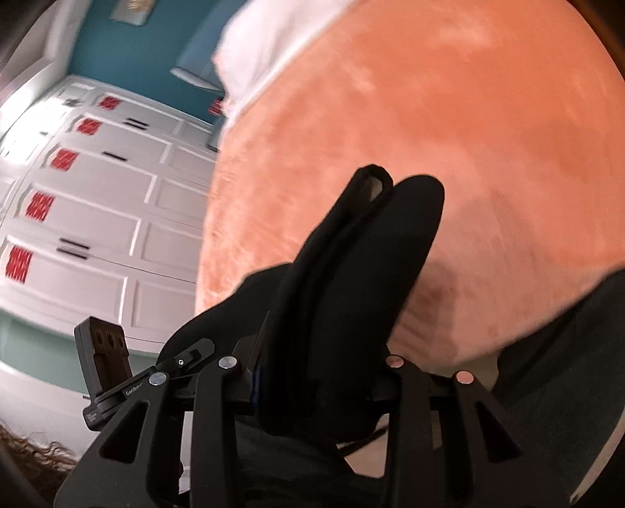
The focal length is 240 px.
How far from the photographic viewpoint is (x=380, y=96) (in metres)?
0.355

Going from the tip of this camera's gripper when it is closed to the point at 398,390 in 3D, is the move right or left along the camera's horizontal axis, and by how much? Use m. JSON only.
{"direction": "right", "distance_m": 0.026}

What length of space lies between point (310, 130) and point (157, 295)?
3.865 ft

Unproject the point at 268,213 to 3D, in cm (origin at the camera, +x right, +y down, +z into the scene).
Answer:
(-10.0, -9.3, 52.5)

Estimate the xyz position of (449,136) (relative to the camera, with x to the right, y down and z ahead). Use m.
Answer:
(0.171, -0.148, 0.239)

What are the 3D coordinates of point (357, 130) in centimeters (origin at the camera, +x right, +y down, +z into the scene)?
(7.9, -22.1, 37.9)

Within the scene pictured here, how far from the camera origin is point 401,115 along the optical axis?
12.17 inches

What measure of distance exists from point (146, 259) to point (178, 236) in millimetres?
282

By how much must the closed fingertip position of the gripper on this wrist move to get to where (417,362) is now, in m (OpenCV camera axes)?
(0.104, 0.072, 0.078)

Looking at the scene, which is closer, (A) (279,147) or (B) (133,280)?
(A) (279,147)

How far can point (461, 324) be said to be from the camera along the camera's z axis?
0.186 meters

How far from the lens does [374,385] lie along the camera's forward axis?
0.070 metres

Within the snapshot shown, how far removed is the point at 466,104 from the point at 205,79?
77.50 inches

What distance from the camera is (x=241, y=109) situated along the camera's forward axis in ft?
3.533

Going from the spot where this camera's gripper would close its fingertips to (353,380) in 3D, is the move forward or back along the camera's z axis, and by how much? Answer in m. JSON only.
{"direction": "back", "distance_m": 0.060}

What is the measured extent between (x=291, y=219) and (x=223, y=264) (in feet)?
0.973

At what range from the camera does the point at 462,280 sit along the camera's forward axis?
0.196 m

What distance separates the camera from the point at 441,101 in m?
0.254

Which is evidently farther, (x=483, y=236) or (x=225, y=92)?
(x=225, y=92)

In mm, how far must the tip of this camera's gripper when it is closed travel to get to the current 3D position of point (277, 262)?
319

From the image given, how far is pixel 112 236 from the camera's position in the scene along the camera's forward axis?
1.015 metres

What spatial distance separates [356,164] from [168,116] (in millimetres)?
2189

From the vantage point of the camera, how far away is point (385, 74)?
36.0 centimetres

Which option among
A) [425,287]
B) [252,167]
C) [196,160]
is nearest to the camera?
[425,287]

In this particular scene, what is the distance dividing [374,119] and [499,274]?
0.316 meters

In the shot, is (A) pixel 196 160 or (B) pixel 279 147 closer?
(B) pixel 279 147

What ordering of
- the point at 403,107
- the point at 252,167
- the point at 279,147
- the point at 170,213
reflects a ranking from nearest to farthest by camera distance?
the point at 403,107, the point at 279,147, the point at 252,167, the point at 170,213
